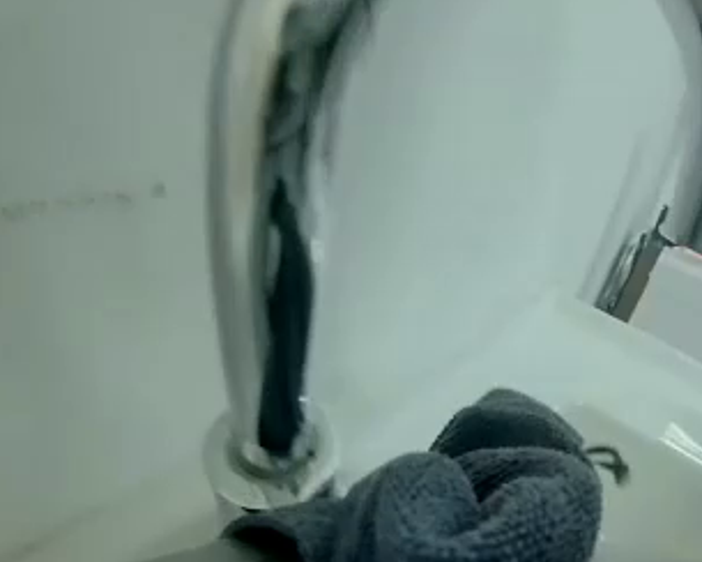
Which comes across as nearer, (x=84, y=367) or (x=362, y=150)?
(x=84, y=367)

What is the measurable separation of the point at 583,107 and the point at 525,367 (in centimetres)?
31.8

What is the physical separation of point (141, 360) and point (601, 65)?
1.753 ft

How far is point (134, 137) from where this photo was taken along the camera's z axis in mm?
105

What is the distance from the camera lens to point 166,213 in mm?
123

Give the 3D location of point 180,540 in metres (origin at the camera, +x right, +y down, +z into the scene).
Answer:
(-0.095, 0.132, 0.146)

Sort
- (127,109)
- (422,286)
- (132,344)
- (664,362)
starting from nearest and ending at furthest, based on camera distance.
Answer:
(127,109) < (132,344) < (422,286) < (664,362)

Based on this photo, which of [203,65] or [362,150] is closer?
[203,65]

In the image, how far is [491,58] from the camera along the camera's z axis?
0.213 m

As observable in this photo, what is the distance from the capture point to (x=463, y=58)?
195 millimetres

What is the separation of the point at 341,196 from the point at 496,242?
21.2 cm

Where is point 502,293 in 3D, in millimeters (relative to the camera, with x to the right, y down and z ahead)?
(181, 12, 392)

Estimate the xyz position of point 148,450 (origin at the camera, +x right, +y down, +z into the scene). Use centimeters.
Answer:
(-10.1, 7.8, 14.7)

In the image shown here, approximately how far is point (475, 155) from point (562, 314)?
1.038ft

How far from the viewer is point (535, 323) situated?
0.416m

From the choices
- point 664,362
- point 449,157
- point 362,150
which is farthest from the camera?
point 664,362

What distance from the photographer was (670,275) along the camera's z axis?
65.8 cm

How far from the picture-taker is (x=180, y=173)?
0.397 ft

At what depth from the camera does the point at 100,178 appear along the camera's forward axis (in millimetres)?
103

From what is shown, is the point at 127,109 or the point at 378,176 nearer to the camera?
the point at 127,109

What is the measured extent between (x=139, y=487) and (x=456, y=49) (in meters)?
0.297

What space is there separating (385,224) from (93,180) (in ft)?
0.497

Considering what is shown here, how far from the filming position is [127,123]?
102mm
